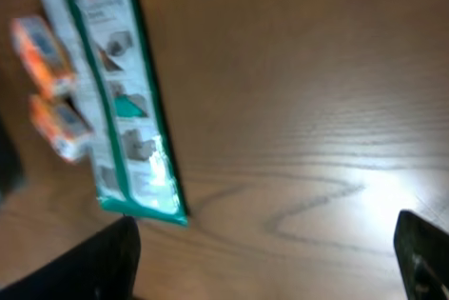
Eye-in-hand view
Prompt: how much further does the gripper need to advance to be level with the package at [38, 49]
A) 244 mm
B) 146 mm
C) 409 mm
Response: A

Prompt: vertical offset of the package at [38, 49] from the tool axis in the gripper's own frame?
Response: up by 14 mm

Prompt: How far left or right should I steer the arm to line up with the package at [38, 49]?
A) left by 229 mm
B) right by 229 mm
Response: A

